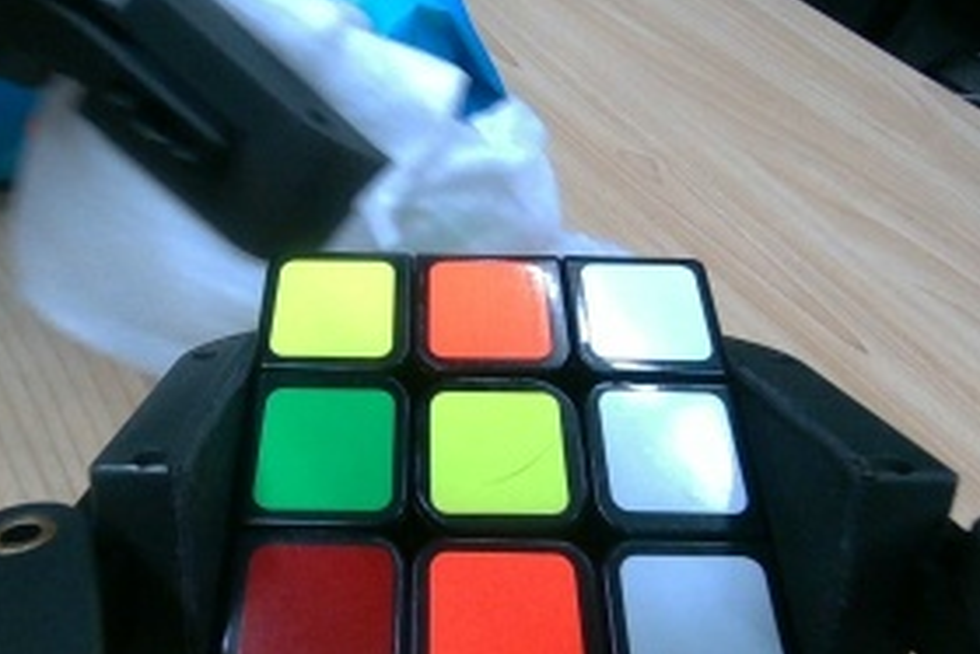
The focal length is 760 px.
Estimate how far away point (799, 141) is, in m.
0.31
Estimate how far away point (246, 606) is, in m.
0.07
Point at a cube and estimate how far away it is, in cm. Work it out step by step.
Pixel: (505, 505)
Opposite edges: (239, 514), (761, 514)
Span in pixels = 761 − 239 = 522 px
Physical span ≈ 4.9 cm
Depth = focal length × physical span / span in pixels = 760 × 4.9 / 522 = 7.1 cm
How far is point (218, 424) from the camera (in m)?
0.07
